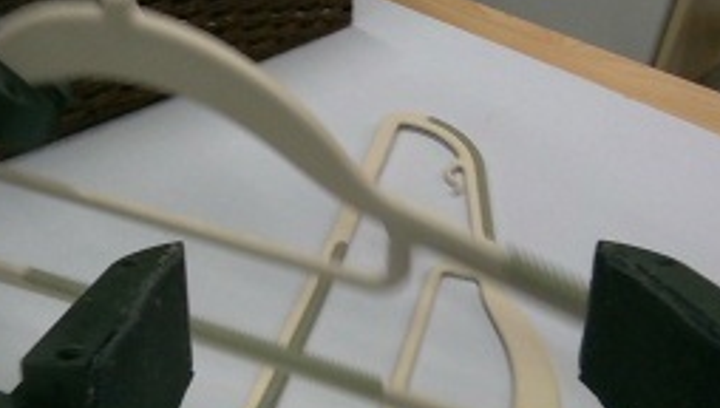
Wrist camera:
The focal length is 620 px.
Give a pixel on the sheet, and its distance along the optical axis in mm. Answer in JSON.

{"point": [579, 157], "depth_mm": 399}

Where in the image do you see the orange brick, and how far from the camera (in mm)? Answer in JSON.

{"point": null, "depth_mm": null}

